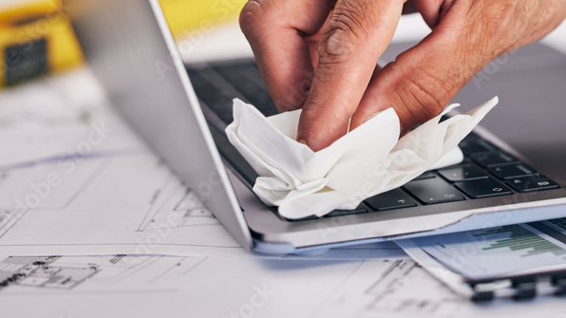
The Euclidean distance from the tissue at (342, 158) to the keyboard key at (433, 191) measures 4.2 centimetres.
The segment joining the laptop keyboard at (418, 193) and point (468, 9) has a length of 8.8 centimetres.
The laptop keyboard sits 48.0 centimetres from the camera.
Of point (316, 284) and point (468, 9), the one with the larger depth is point (468, 9).
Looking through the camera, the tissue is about 46.1 centimetres away.
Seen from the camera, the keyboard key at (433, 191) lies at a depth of 48.1 centimetres.
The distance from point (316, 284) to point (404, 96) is 8.9 centimetres.
